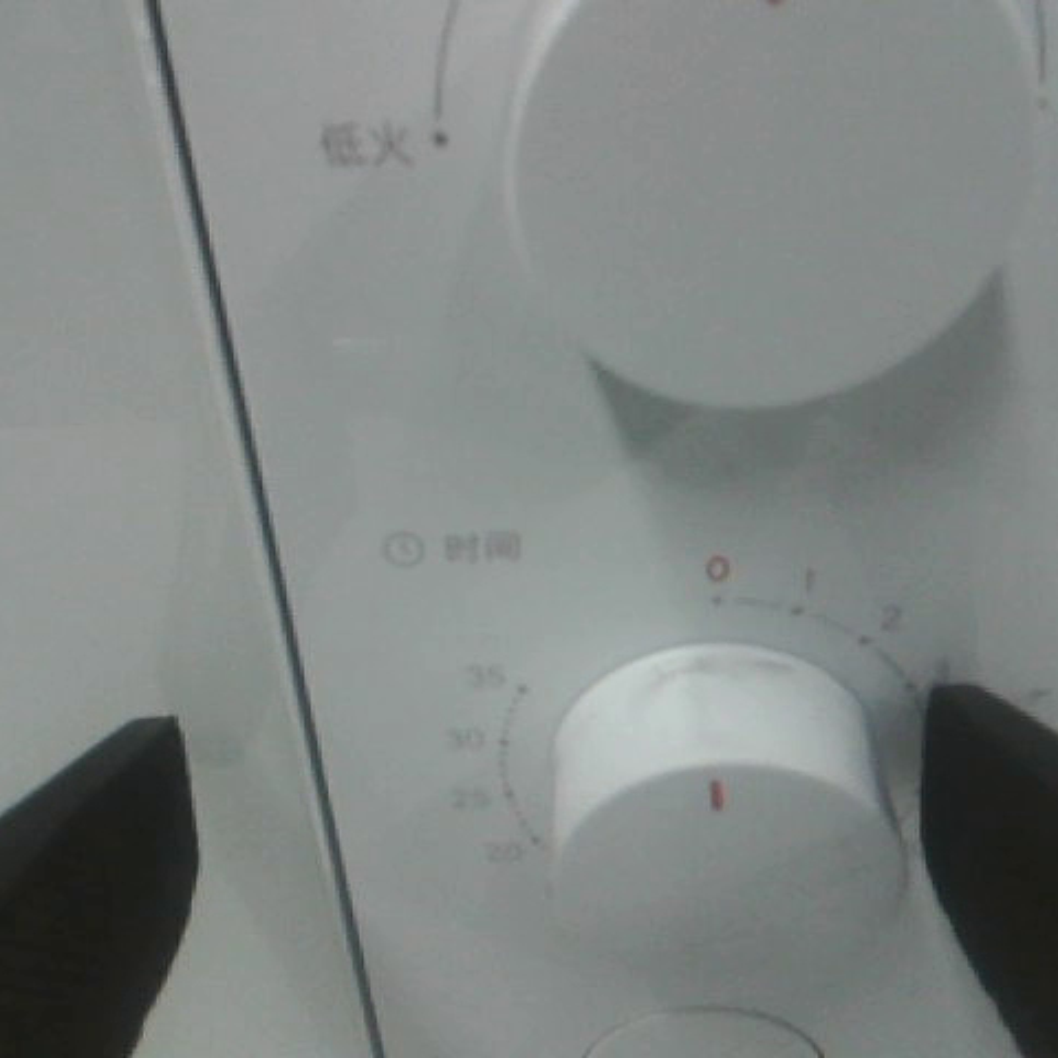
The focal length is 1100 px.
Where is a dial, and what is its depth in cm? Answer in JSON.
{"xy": [761, 192], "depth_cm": 7.7}
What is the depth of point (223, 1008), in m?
0.154
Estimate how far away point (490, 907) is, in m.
0.141
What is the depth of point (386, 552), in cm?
11.4
